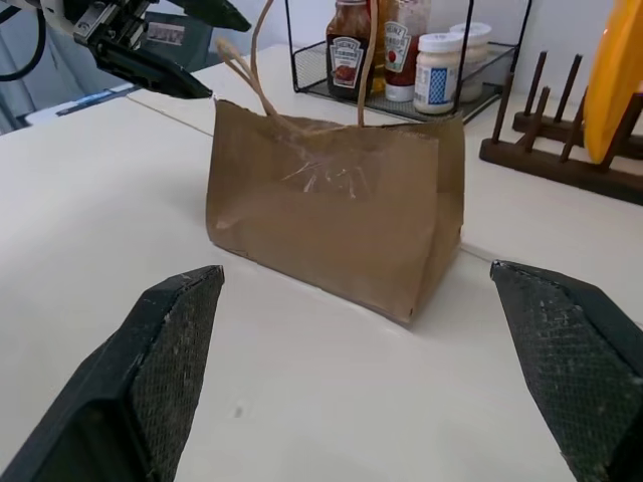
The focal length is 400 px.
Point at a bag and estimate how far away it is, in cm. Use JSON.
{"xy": [352, 210], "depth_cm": 27.9}
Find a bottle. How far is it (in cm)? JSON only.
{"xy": [349, 27], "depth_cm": 55.6}
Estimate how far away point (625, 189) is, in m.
0.375
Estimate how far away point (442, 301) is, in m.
0.297
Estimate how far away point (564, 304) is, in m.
0.073
